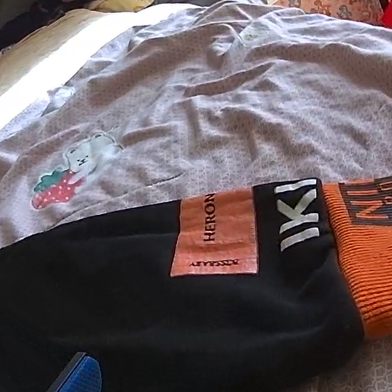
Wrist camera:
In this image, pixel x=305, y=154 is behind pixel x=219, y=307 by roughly 0.066 m.
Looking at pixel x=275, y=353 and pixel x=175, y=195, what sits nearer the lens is pixel x=275, y=353.
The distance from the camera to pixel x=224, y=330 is 0.134 m.
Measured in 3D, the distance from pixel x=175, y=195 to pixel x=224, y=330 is 0.107 m.
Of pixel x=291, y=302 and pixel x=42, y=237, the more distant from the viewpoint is pixel x=42, y=237.
